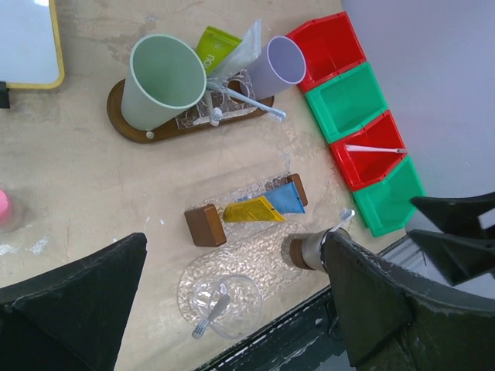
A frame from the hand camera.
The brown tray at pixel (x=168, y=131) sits 35.2cm from the gripper's fingertips.
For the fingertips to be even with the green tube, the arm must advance 29.7cm.
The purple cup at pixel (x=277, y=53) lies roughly 43.5cm from the fingertips.
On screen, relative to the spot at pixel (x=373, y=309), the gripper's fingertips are higher.
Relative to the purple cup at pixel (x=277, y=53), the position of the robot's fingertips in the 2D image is lower.
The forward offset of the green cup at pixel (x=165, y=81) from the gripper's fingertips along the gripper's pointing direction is 30.3cm.
